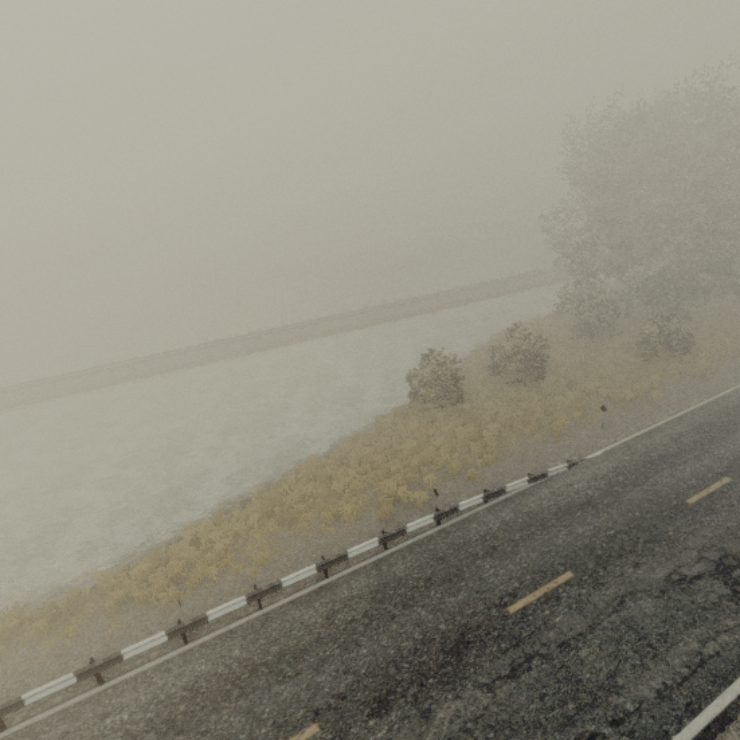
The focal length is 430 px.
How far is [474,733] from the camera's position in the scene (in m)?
8.56

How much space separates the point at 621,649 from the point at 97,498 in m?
20.9

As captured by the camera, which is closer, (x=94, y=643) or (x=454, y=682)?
(x=454, y=682)

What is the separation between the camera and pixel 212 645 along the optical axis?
1119 cm

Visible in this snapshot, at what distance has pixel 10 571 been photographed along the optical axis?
52.1ft

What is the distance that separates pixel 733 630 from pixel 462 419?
12.4 metres

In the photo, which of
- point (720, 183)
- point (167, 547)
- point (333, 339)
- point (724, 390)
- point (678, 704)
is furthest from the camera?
point (333, 339)

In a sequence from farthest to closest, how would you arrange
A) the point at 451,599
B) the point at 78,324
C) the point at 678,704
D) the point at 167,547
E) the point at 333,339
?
the point at 78,324 → the point at 333,339 → the point at 167,547 → the point at 451,599 → the point at 678,704

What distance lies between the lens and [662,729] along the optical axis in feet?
27.3

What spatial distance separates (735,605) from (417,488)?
9424 mm

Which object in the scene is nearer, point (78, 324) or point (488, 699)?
point (488, 699)

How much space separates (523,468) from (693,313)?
2452cm

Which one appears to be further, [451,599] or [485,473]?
[485,473]

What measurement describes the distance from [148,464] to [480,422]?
17127 mm

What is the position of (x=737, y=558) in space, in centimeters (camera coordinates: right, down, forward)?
(987, 505, 1165)

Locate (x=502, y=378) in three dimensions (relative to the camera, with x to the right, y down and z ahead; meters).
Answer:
(7.90, 0.49, 25.67)

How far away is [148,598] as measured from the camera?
1317 cm

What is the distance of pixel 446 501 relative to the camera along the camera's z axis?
15731 mm

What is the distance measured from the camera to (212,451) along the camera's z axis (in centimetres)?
2268

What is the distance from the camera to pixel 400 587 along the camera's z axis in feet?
39.7
